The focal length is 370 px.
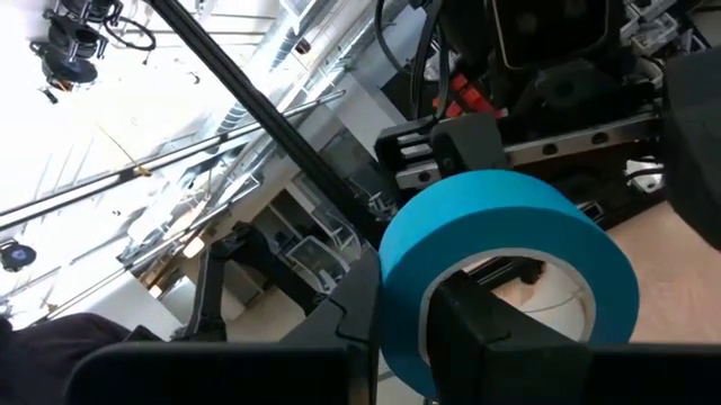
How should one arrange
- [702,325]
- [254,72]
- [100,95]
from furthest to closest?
[254,72] → [100,95] → [702,325]

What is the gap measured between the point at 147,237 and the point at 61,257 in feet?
2.794

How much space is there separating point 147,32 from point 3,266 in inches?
100.35

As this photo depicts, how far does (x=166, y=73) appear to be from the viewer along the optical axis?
117.84 inches

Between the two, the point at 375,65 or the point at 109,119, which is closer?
the point at 109,119

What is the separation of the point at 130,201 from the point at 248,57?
205.9cm

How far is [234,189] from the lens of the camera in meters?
4.798

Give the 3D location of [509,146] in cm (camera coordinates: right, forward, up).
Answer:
(7.1, 17.2, 2.7)

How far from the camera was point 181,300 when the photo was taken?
14.941ft

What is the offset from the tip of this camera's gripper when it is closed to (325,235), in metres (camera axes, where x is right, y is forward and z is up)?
(-0.482, 4.684, -0.399)

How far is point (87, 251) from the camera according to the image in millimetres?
4062

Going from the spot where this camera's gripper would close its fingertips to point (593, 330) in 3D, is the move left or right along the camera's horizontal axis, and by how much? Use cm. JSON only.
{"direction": "right", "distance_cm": 5.3}

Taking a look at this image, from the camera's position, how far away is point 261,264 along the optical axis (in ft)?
2.342

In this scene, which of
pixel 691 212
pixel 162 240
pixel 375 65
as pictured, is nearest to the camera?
pixel 691 212

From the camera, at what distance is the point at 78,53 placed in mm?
2021

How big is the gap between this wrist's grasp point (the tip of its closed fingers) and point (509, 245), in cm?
3.4

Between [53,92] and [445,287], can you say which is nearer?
[445,287]

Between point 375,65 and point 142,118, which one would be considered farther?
point 375,65

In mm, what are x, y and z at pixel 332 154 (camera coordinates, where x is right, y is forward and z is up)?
(-382, 4982, 674)

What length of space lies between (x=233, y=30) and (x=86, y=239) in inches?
107.33

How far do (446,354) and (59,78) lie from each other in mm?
2814

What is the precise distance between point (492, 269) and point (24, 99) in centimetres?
291.8

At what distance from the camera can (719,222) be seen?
11.5 cm

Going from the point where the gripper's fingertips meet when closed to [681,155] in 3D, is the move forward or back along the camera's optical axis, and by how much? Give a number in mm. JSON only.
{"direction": "forward", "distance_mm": 23}

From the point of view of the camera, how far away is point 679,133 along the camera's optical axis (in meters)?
0.130

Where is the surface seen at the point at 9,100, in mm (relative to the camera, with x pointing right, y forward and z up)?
(-2123, 2178, 625)

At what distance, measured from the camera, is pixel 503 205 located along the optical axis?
8.5 centimetres
